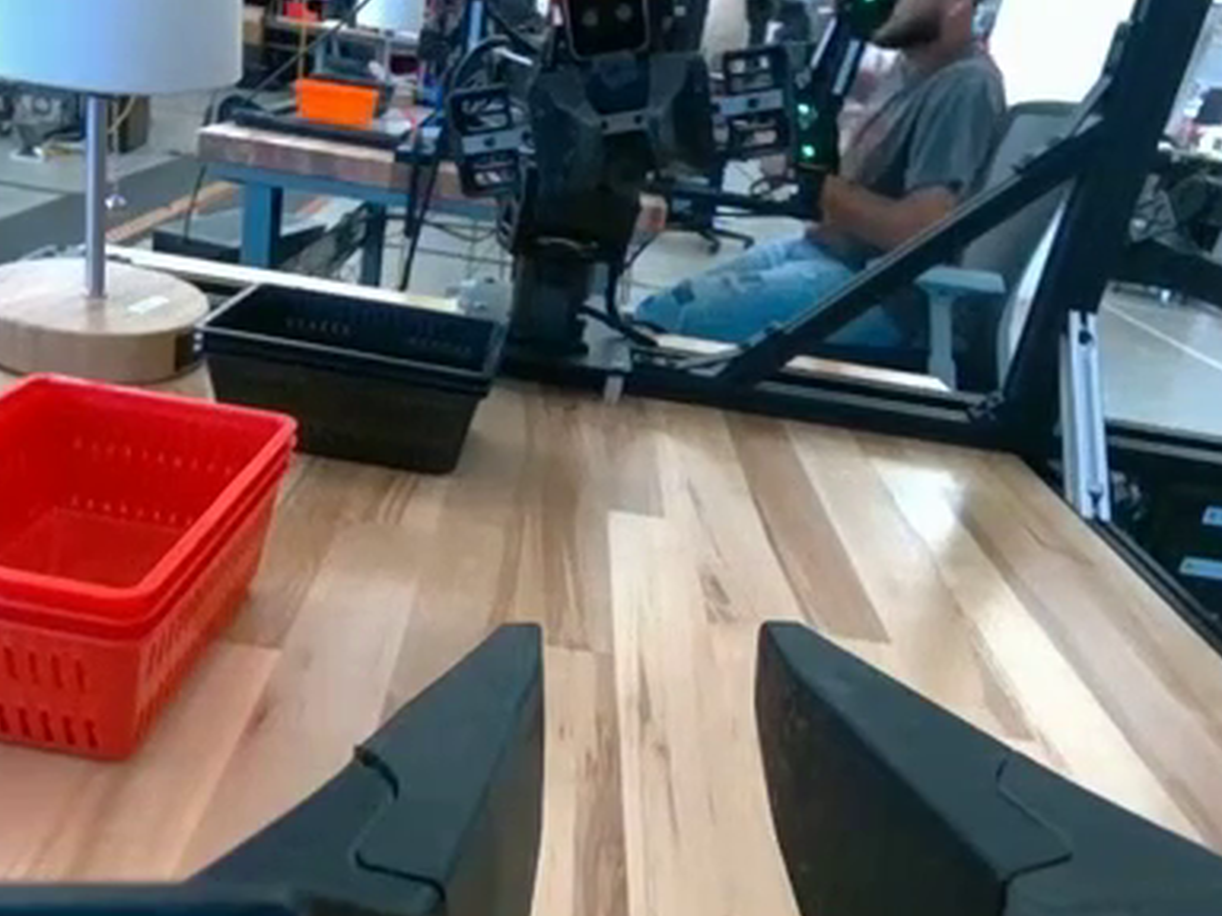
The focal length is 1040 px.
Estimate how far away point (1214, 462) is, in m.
0.751
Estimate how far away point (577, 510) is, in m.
0.561
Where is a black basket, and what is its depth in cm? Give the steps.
Location: (377, 370)
Edges: (201, 352), (481, 400)
Size in pixels = √((481 - 201)² + (400 - 352)²) = 284 px
Real size ≈ 15.0 cm
Distance = focal length · real size / size in pixels = 1040 · 15.0 / 284 = 54.9 cm
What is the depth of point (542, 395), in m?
0.727
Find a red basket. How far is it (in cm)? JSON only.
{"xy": [49, 602], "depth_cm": 29.4}
